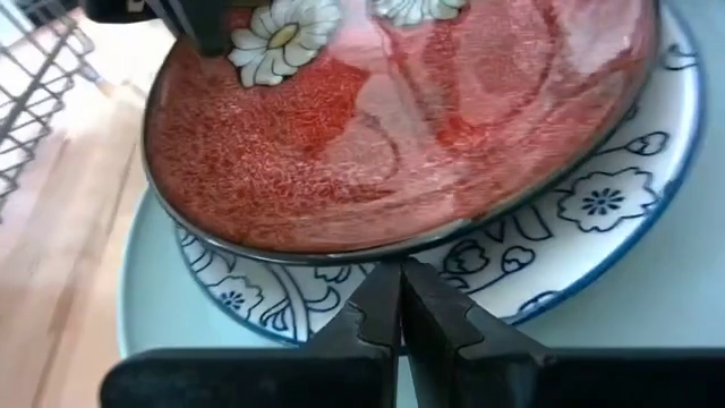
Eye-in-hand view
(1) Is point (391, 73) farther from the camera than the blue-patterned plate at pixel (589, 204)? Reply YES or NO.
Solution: YES
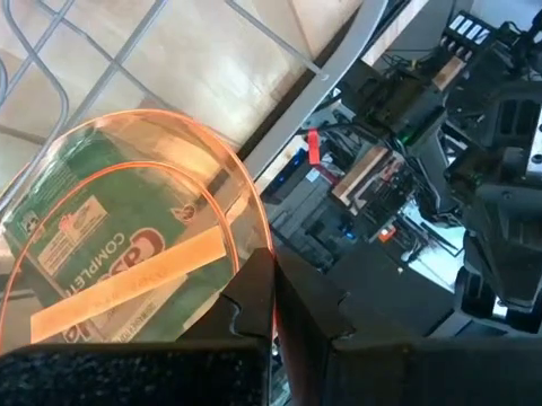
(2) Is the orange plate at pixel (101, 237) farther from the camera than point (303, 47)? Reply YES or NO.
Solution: NO
